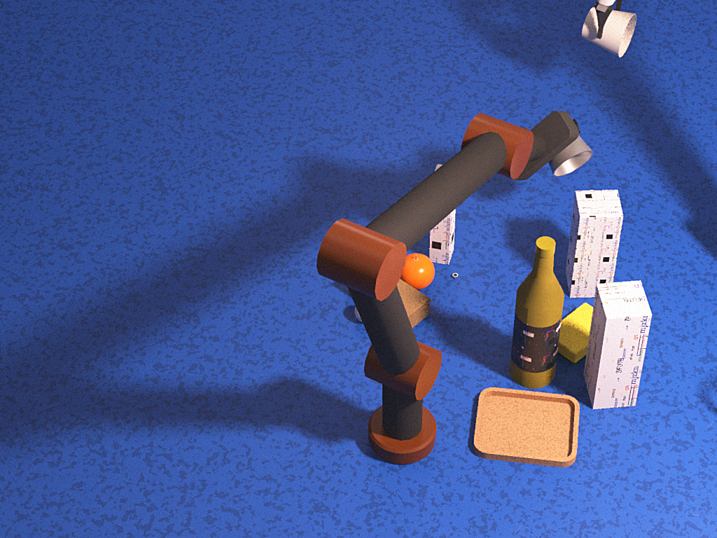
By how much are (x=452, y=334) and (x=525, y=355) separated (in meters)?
0.18

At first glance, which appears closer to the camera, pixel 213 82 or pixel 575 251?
pixel 575 251

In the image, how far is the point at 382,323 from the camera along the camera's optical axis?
6.885ft

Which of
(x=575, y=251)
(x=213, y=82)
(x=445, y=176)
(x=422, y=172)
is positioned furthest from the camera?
(x=213, y=82)

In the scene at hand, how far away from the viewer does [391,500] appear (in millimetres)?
2339

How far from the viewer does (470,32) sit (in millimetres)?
3205

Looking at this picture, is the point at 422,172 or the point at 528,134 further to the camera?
the point at 422,172

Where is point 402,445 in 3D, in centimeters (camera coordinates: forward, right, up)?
(237.1, 7.0, -28.0)

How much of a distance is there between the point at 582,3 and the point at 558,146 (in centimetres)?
87.1

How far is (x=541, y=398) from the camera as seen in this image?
2.47 meters

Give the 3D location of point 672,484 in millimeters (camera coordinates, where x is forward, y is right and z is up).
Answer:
(2355, 494, -339)

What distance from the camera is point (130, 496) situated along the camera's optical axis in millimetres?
2351

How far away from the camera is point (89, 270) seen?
8.884 ft

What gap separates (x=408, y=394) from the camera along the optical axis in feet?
7.45

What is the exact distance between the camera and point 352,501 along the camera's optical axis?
2.34m

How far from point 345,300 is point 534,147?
0.44 m

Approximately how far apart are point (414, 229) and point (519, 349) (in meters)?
0.46
